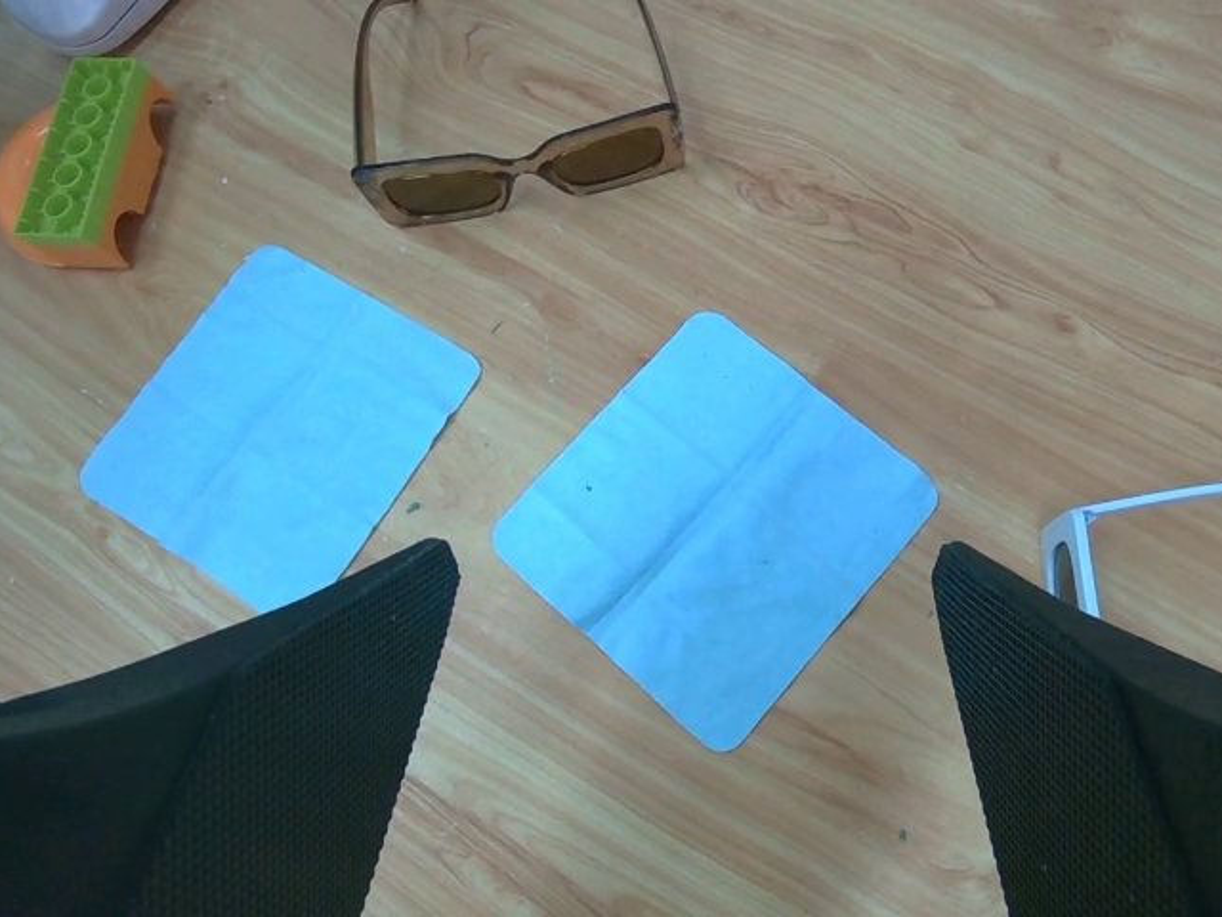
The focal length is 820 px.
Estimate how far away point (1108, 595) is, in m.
0.322
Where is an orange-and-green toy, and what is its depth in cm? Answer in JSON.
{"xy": [81, 157], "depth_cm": 37.3}
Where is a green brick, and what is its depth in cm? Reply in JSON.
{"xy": [65, 205], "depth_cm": 37.1}
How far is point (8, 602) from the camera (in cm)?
34.5
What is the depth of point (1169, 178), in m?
0.375
